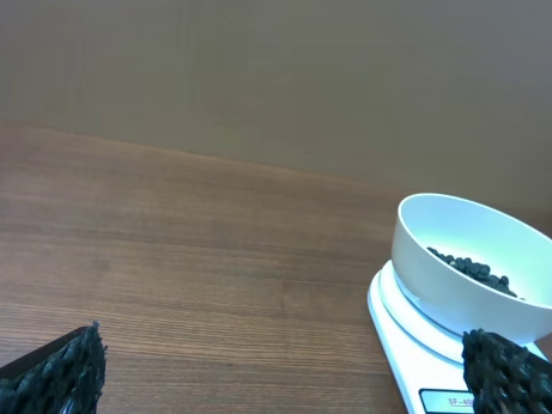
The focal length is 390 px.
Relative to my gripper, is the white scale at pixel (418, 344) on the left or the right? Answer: Right
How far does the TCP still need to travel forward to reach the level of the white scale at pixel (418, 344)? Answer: 16.7 centimeters
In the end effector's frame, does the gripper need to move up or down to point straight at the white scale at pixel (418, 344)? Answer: Down
